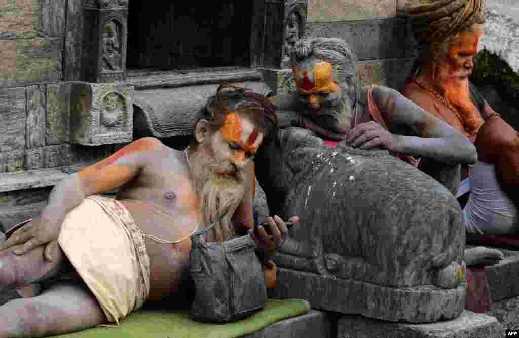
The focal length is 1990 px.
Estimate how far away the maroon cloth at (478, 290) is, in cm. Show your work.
Edge pixels: (479, 267), (479, 312)
Physical span ≈ 23.6 cm
Span in the image = 312 − 267 = 45 px
Depth = focal length × physical span / span in the image = 1990 × 23.6 / 45 = 1043.6 cm
